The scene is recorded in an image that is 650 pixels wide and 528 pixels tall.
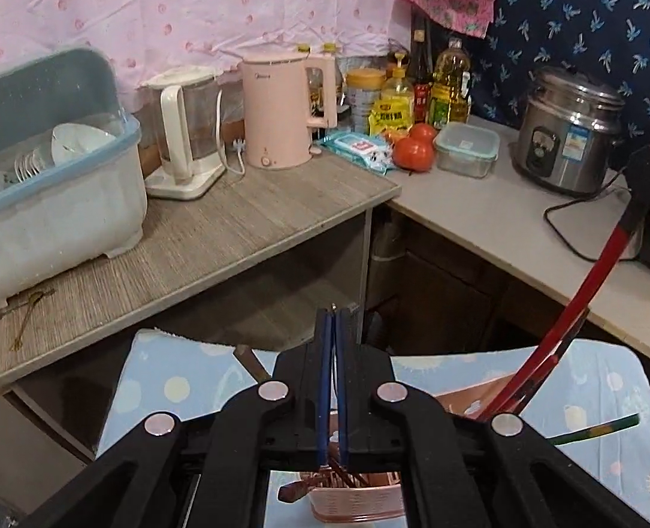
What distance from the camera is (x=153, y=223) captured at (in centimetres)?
59.1

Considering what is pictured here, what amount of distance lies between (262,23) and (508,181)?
0.675 metres

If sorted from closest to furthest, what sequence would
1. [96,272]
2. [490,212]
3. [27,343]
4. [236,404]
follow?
[236,404], [27,343], [96,272], [490,212]

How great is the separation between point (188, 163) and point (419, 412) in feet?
2.126

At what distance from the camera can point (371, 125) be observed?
85.7cm

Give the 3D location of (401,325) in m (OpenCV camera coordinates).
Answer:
(0.231, 0.190, 1.098)

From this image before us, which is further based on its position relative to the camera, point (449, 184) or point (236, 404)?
point (449, 184)

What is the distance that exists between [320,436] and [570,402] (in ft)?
1.457

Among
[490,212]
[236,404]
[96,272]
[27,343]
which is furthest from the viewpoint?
[490,212]

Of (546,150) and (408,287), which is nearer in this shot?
(546,150)

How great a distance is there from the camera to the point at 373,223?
88.4 centimetres

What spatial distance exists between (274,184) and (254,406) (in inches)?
25.38

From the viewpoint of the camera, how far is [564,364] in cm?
40.2

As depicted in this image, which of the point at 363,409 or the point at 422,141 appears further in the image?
the point at 422,141

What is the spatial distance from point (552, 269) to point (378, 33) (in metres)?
0.831

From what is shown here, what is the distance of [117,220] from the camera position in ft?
1.555

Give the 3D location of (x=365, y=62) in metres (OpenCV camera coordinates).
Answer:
(0.118, -0.594, 0.973)

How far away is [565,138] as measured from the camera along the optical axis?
0.619 metres

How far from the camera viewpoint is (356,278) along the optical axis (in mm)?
881

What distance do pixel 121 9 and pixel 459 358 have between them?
78.7 centimetres

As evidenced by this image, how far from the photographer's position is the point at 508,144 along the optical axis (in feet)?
3.053

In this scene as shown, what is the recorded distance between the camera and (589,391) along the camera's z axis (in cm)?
36.7

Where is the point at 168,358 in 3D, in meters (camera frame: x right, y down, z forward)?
(-0.201, 0.126, 0.437)
